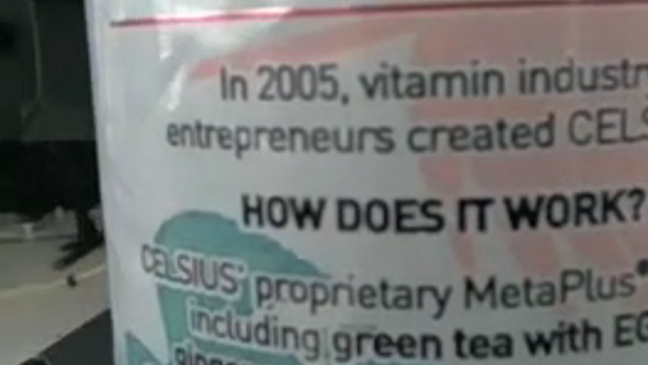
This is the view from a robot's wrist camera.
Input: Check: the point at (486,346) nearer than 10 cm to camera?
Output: yes
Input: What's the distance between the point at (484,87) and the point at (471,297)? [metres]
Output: 0.013
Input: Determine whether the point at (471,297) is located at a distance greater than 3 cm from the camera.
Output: yes
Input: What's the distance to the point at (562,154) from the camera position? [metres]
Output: 0.048
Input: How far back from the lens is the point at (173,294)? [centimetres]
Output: 5.7
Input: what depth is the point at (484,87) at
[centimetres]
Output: 4.8
